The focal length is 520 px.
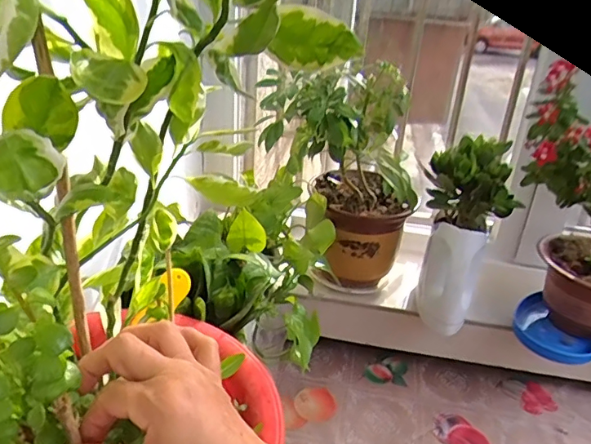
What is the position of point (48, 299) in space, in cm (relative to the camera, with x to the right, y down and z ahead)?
(-13.3, 4.1, 27.7)

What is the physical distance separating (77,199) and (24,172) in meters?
0.072

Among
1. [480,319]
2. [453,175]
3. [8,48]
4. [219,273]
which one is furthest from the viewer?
[480,319]

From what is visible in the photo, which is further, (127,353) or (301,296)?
(301,296)

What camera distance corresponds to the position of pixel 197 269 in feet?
1.809

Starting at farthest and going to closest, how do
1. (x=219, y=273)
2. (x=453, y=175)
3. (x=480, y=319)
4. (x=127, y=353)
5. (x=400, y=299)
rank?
1. (x=400, y=299)
2. (x=480, y=319)
3. (x=453, y=175)
4. (x=219, y=273)
5. (x=127, y=353)

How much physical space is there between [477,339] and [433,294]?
0.146m

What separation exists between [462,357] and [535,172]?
35.8 centimetres

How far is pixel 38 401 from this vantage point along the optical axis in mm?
286

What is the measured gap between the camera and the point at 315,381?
893 millimetres

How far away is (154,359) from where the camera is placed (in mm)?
313

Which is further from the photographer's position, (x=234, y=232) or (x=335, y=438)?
(x=335, y=438)

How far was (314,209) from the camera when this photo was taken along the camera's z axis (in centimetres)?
84.3

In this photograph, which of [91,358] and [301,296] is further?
[301,296]

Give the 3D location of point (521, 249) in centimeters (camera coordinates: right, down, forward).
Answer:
(43.1, 5.2, 98.7)

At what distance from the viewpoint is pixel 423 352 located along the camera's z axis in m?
0.936

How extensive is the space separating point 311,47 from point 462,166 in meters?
0.571

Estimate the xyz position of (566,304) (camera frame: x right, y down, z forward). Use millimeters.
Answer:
(436, 132, 829)

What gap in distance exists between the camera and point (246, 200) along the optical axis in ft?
1.100

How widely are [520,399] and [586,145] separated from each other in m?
0.442

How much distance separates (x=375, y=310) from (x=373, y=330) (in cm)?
4.4

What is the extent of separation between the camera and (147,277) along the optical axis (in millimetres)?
417

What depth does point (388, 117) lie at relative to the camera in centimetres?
83.9
